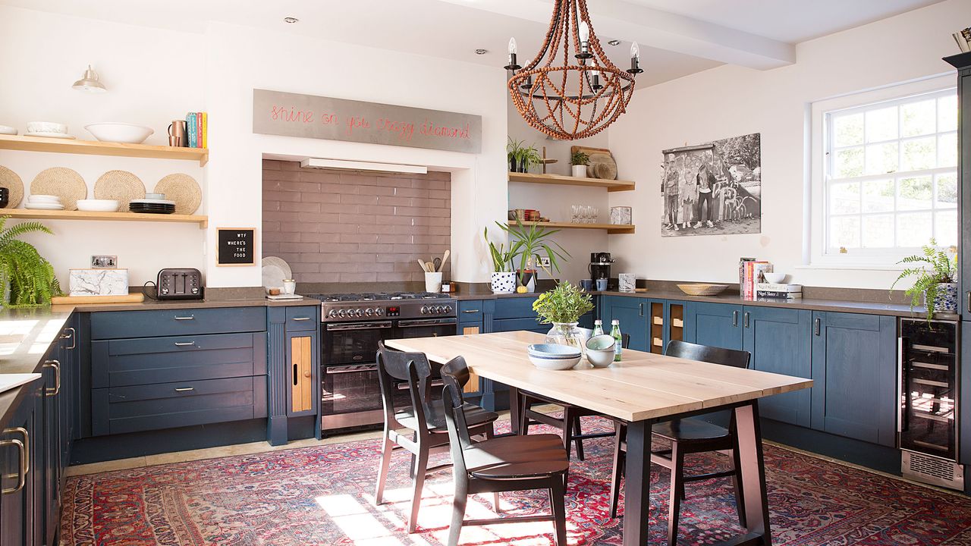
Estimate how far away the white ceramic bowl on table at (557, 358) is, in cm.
291.0
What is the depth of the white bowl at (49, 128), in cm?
423.0
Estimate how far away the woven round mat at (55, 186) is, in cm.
457.4
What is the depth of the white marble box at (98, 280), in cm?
441.8
